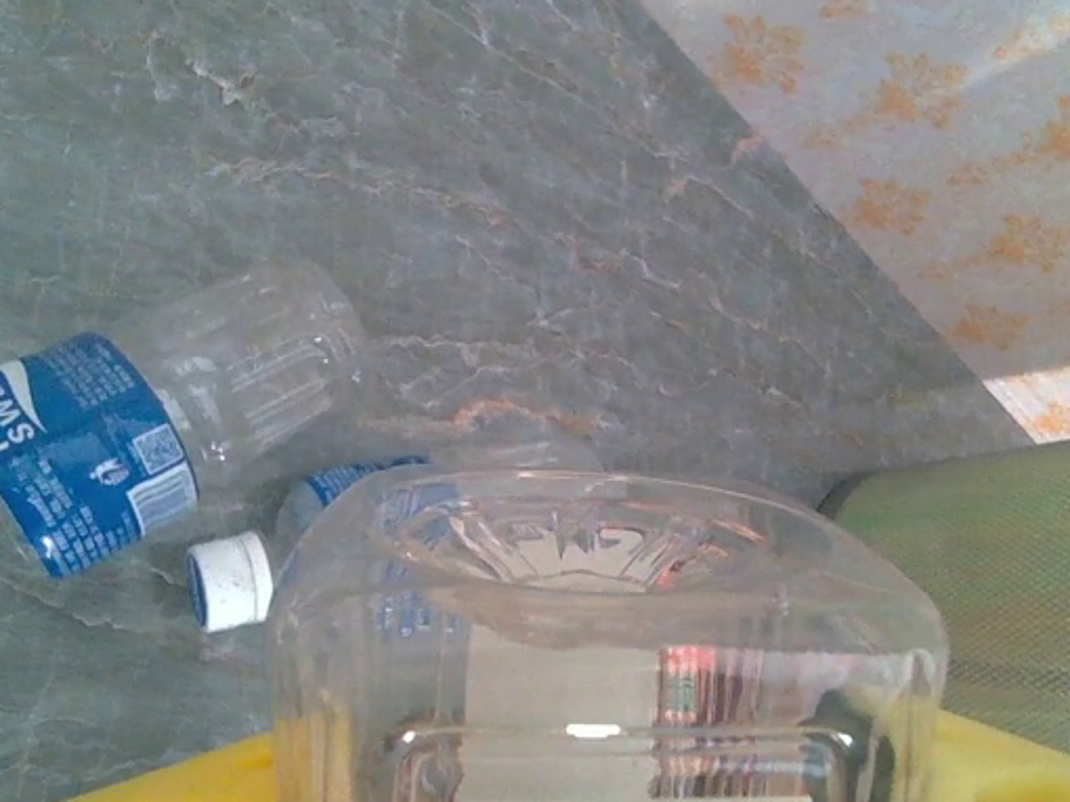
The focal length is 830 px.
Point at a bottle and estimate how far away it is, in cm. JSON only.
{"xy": [87, 444], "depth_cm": 22.9}
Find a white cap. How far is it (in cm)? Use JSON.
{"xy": [231, 580], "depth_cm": 26.6}
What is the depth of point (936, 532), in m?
0.45
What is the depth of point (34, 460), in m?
0.22
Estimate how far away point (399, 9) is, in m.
0.38
